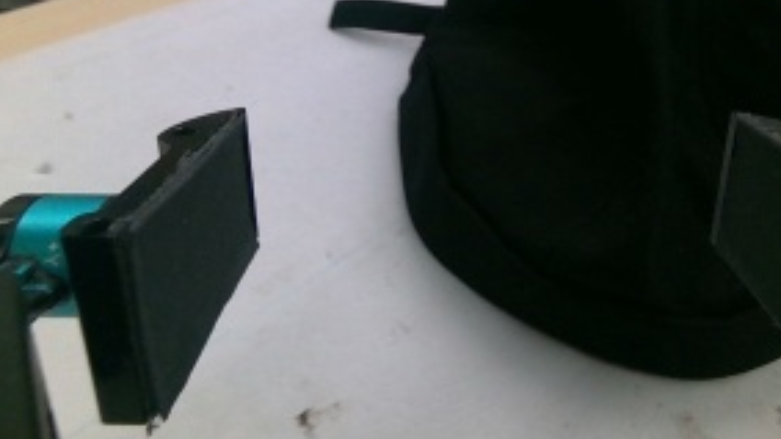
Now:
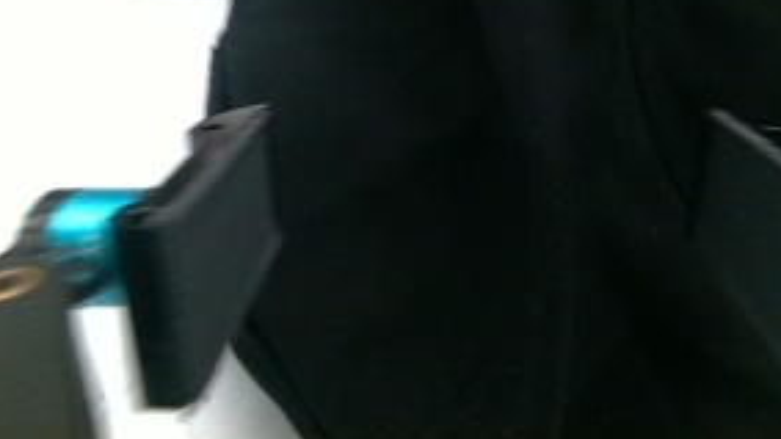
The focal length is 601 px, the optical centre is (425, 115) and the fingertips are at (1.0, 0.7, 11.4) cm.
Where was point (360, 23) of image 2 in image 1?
[524, 50]
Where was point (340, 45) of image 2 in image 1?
[509, 57]
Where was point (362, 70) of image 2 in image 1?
[524, 76]
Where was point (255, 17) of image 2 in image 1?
[449, 44]
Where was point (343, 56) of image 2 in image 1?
[512, 68]
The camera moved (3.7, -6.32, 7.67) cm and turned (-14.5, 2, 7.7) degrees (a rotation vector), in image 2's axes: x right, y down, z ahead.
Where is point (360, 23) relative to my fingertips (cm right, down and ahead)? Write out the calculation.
In image 1: (524, 50)
Lens distortion: small
Without the rotation = (524, 50) rotated by (14.5, -2, -7.7) degrees = (487, -123)
Disparity in y = -123 - 23 = -146 px
Pixels from centre = -123 - 115 = -238 px
Depth = (focal length * move down - pixels from centre * move ahead) / disparity = (601 * (-6.32) - (-238) * 7.67) / (-146) = (-3798.32 - (-1825.46)) / (-146) = -1972.86 / (-146) = 13.5 cm
Right of the camera = (x - centre x) * depth / focal length = (360 - 425) * 13.5 / 601 = -1.5 cm
Down from the camera = (y - centre y) * depth / focal length = (23 - 115) * 13.5 / 601 = -2.1 cm
From the fingertips = (right, down, depth) - fingertips = (-1.5, -2.1, 13.5) - (1.0, 0.7, 11.4) = (-2.5, -2.8, 2.1) cm
If I closed now, would that point be between the fingertips? no
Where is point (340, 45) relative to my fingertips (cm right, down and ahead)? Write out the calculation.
In image 1: (509, 57)
Lens distortion: small
Without the rotation = (509, 57) rotated by (14.5, -2, -7.7) degrees = (473, -113)
Disparity in y = -113 - 45 = -158 px
Pixels from centre = -113 - 115 = -228 px
Depth = (focal length * move down - pixels from centre * move ahead) / disparity = (601 * (-6.32) - (-228) * 7.67) / (-158) = (-3798.32 - (-1748.76)) / (-158) = -2049.56 / (-158) = 13.0 cm
Right of the camera = (x - centre x) * depth / focal length = (340 - 425) * 13.0 / 601 = -1.8 cm
Down from the camera = (y - centre y) * depth / focal length = (45 - 115) * 13.0 / 601 = -1.5 cm
From the fingertips = (right, down, depth) - fingertips = (-1.8, -1.5, 13.0) - (1.0, 0.7, 11.4) = (-2.8, -2.2, 1.6) cm
If I closed now, would that point be between the fingertips? no
